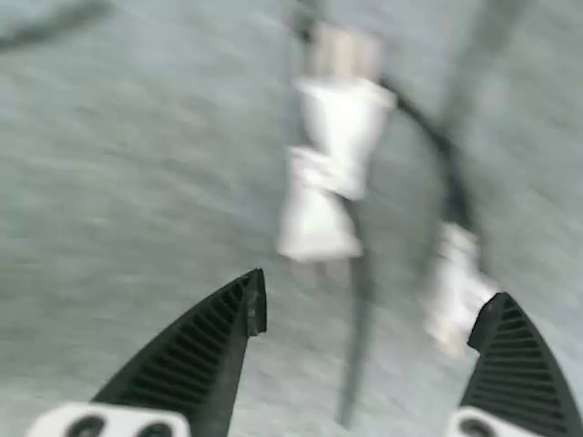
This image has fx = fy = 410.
How far is the spot at pixel [414, 280] to the plugs at pixel [332, 155]? Report lengths in inches. Reply in plain English. Answer: Close to 2.9 inches.
I want to know how far the spot at pixel [366, 192] is from the spot at pixel [174, 416]. Report lengths in inches. Reply in plain English. Answer: Best guess: 4.3 inches.
How much distance separates the camera from the plugs at pixel [332, 155]? Report lengths in inches. Reply in plain English. Answer: Maybe 5.5 inches.
Is the spot at pixel [382, 365] in excess of 10 inches from the lens? (Y/N) Answer: N
What's the camera depth reading for the spot at pixel [414, 280]? Report lengths in inches. Reply in plain English. Answer: 7.1 inches.
Estimate the distance from the camera to the spot at pixel [106, 410]. Report lengths in inches. Reply in plain English. Answer: Looks like 2.8 inches.
